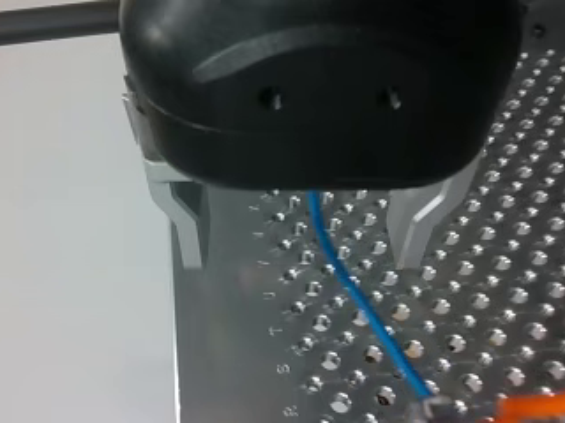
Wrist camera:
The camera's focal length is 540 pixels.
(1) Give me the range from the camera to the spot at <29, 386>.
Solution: Roughly 0.258 meters from the viewpoint.
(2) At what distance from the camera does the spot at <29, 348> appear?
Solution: Maybe 0.273 meters.
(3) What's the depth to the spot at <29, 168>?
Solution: It's about 0.372 meters away.
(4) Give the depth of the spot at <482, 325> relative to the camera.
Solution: Estimated at 0.263 meters.
